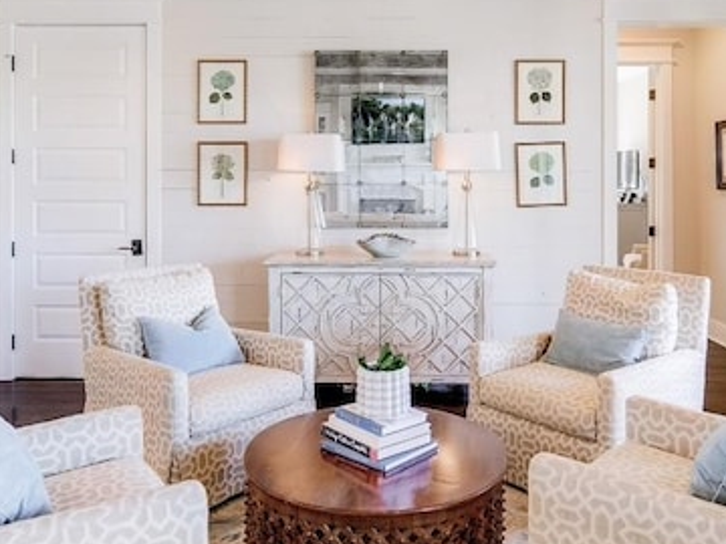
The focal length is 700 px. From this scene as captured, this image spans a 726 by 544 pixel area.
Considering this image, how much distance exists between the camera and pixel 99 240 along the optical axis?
14.7 feet

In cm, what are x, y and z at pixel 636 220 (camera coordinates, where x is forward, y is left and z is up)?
(726, -278, 54)

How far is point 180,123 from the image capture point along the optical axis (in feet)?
14.6

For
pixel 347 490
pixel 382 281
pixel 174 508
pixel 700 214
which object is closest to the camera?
pixel 174 508

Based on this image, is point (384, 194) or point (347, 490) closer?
point (347, 490)

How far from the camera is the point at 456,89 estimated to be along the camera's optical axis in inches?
176

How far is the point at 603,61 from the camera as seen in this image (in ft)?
14.6

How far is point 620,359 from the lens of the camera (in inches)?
115

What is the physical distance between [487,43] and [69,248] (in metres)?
3.01

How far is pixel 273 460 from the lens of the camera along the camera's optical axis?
87.0 inches

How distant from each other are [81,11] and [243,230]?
5.73 ft

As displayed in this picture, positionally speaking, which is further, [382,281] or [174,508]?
[382,281]

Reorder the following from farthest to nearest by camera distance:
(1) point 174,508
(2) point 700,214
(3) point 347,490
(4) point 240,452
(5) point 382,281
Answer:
(2) point 700,214 → (5) point 382,281 → (4) point 240,452 → (3) point 347,490 → (1) point 174,508

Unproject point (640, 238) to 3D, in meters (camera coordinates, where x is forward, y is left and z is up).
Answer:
(7.30, -2.83, 0.35)

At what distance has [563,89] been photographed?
449 cm

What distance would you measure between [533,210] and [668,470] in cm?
274

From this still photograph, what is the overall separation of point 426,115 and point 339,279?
1243 millimetres

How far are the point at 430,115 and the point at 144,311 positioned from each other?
2.30 meters

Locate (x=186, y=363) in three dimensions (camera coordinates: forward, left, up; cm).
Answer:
(299, 75, -39)

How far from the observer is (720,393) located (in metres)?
4.44

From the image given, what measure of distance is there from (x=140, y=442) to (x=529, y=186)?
10.3 feet

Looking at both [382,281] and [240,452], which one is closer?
[240,452]

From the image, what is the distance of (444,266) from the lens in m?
3.98
